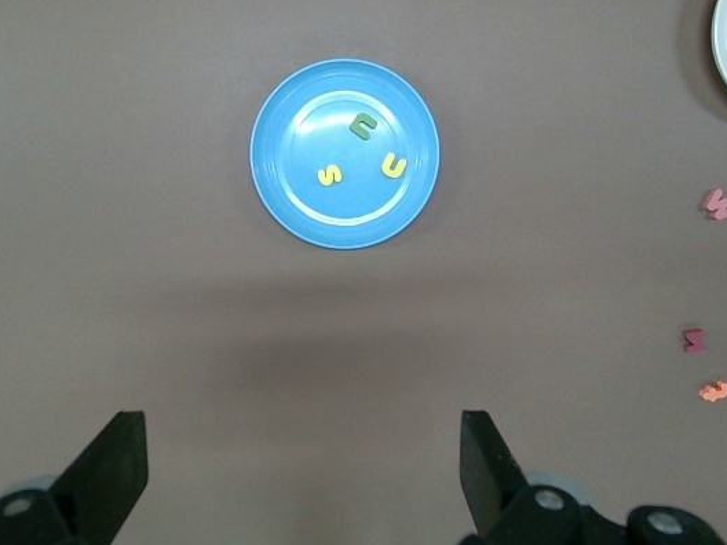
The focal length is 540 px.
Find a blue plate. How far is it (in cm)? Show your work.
Position in the image: (344, 153)
Endpoints: (249, 154), (439, 154)
Apparent size = 439 - 249 = 190 px
Actual size ~ 19.9 cm
Depth = focal length * actual size / apparent size = 540 * 19.9 / 190 = 56.6 cm
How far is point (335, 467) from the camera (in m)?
0.621
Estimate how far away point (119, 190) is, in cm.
58.1
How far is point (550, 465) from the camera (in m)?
0.625
